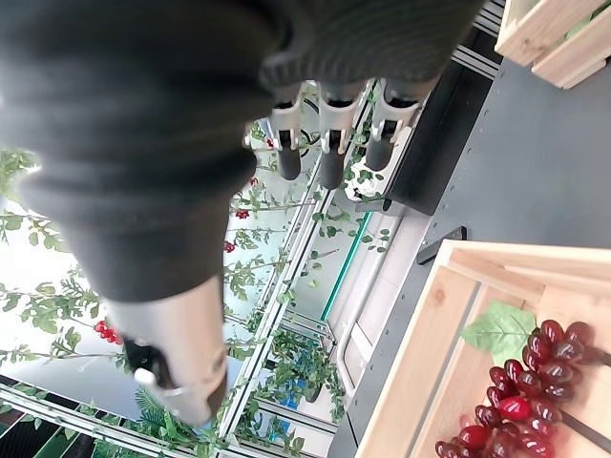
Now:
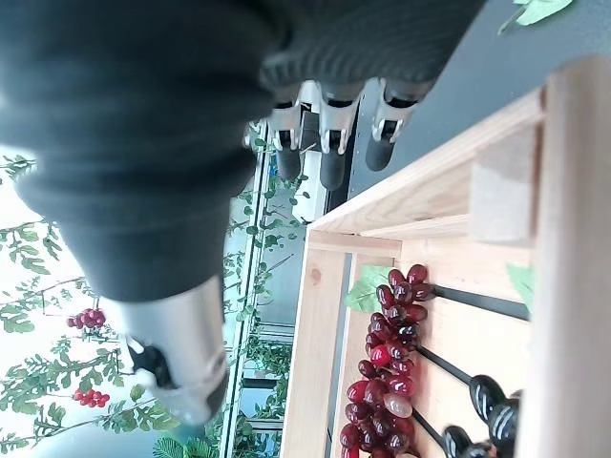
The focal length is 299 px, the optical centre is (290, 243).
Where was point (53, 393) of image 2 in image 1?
[77, 319]
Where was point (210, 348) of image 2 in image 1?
on the gripper
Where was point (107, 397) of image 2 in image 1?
hidden
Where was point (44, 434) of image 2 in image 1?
[57, 355]
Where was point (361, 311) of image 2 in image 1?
[476, 347]
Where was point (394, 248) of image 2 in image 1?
[535, 291]
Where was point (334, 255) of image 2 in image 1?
[464, 280]
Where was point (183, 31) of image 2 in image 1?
on the gripper
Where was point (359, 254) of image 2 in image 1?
[491, 286]
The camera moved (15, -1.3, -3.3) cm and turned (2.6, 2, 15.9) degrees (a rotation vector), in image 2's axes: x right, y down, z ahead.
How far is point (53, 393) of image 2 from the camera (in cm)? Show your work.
Same point in image 1: (77, 319)
Lens distortion: small
Without the rotation = (77, 319) rotated by (-2.6, -2, -15.9) degrees = (90, 395)
Disparity in x = 90 - 53 = 37 px
Pixels from centre = 90 - 290 = -200 px
Depth = (focal length * move right - pixels from centre * move ahead) / disparity = (299 * 15 - (-200) * (-3.3)) / 37 = (4485 - 660) / 37 = 3825 / 37 = 103.4 cm
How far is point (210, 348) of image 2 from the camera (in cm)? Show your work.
Same point in image 1: it moves with the camera, so can't triangulate
Depth by eye ~ 7.1 cm
